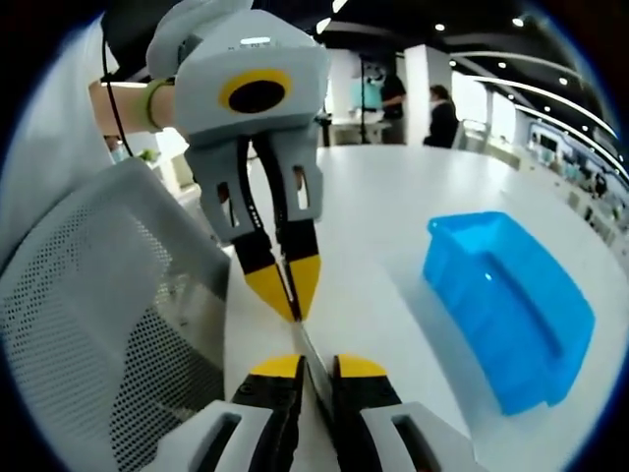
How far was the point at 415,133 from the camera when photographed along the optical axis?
2941 mm

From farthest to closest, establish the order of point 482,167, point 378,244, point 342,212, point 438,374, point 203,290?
point 482,167 > point 342,212 > point 378,244 > point 203,290 > point 438,374

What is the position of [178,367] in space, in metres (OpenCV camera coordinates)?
(-0.107, 0.089, 0.116)

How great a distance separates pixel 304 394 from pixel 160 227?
18.1 centimetres

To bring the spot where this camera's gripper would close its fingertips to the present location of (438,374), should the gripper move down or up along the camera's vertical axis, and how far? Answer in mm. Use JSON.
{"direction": "down", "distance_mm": 19}

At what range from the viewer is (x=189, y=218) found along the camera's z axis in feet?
0.60

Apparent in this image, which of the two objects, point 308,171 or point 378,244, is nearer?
point 308,171

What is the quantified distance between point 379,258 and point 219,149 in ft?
0.55

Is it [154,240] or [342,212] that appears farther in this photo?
[342,212]

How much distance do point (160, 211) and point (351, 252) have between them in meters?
0.19

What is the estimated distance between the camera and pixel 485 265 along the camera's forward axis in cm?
16.9

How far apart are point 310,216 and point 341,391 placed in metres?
0.10

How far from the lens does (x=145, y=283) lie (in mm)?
126

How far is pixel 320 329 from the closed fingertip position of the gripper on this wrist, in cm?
1.9

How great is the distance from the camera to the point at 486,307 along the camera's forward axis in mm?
97

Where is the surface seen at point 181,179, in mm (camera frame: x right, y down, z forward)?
(-2412, -1300, 2976)

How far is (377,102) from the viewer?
1.33 meters

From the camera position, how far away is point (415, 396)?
0.10 metres

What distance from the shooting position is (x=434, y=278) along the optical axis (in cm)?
15.5

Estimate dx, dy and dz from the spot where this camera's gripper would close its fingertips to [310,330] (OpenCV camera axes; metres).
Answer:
(-0.009, -0.005, 0.017)

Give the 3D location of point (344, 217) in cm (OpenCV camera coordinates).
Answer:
(3.5, -4.4, 26.3)

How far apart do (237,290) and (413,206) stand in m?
0.26

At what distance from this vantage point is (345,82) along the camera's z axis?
2.80 m

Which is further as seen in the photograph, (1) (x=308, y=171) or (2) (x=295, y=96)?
(1) (x=308, y=171)

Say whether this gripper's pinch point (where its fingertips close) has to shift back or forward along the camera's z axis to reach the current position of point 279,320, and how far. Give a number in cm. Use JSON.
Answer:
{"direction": "forward", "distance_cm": 2.6}

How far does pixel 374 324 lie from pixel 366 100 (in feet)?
6.02

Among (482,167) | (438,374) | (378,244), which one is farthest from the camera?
(482,167)
